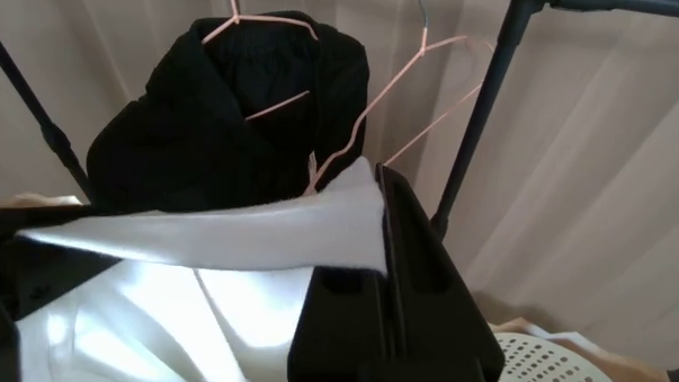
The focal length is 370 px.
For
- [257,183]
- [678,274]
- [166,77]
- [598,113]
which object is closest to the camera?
[166,77]

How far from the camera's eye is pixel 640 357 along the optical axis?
1197 millimetres

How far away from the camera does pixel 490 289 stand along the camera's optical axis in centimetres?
115.0

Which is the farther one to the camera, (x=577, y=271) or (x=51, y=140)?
(x=577, y=271)

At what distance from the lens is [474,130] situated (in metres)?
0.428

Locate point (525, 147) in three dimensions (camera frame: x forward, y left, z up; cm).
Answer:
(74.2, -38.4, 9.1)

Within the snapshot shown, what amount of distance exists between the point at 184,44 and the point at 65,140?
0.526m

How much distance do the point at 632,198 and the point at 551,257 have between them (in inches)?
10.39

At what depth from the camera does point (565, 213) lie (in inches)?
33.10

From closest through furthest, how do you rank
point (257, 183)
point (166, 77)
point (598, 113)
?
point (166, 77), point (257, 183), point (598, 113)

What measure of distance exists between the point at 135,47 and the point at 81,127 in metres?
0.457

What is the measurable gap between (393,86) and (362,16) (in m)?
0.154

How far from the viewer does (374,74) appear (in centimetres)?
74.1

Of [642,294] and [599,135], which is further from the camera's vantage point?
[642,294]

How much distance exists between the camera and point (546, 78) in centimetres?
63.5

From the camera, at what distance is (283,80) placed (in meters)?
0.523

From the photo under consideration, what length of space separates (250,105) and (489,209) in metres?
0.649

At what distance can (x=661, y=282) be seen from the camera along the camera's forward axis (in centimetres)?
91.4

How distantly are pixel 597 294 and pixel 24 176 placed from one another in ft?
6.956

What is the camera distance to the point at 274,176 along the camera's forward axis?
0.518m

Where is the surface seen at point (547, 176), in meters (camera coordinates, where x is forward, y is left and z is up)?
(0.780, -0.454, 0.032)

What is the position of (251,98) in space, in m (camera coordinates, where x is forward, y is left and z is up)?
(0.509, 0.121, 0.128)

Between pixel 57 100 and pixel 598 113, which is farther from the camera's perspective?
pixel 57 100
